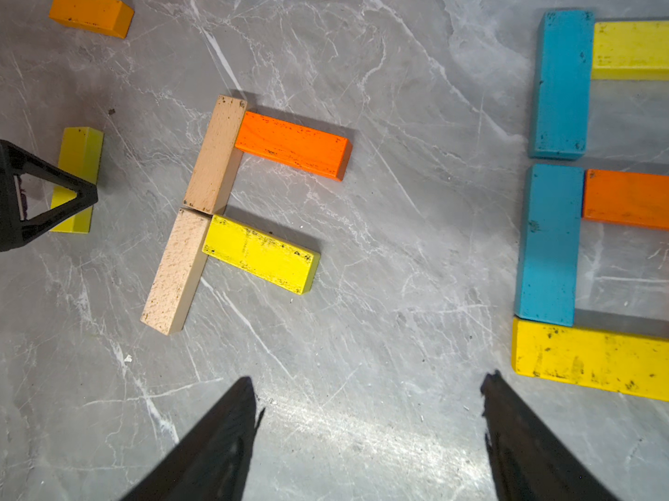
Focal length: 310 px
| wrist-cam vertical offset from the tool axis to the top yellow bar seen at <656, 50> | up 88 millimeters |
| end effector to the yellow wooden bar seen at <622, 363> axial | 61 millimeters |
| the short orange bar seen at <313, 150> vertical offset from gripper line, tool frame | up 25 millimeters |
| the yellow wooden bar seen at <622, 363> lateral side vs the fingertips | right |
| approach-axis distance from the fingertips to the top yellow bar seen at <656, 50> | 152 millimeters |
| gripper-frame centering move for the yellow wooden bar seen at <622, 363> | right 141 millimeters / down 59 millimeters |
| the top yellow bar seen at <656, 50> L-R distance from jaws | right 173 millimeters |
